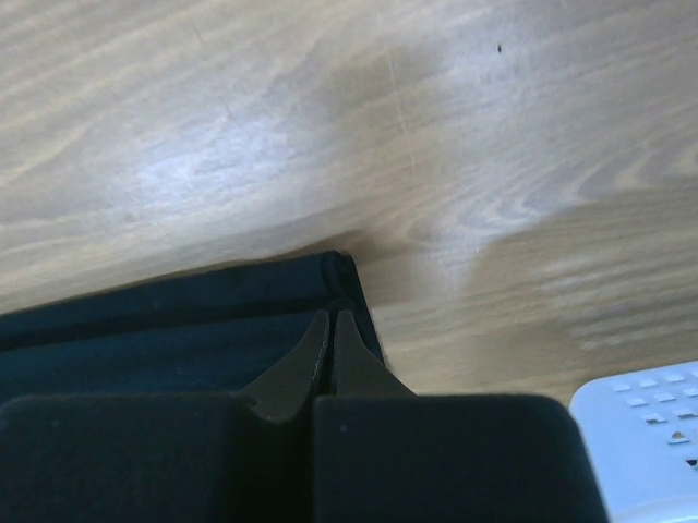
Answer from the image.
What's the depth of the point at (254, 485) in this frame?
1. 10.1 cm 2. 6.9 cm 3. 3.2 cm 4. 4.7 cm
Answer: 4.
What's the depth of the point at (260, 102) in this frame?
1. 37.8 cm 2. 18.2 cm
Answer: 2.
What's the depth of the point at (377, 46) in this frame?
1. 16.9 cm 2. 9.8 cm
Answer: 1.
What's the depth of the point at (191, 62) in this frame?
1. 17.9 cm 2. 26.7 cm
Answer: 1.
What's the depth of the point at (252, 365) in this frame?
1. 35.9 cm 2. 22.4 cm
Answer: 2.
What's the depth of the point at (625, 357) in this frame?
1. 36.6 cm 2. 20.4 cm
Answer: 2.
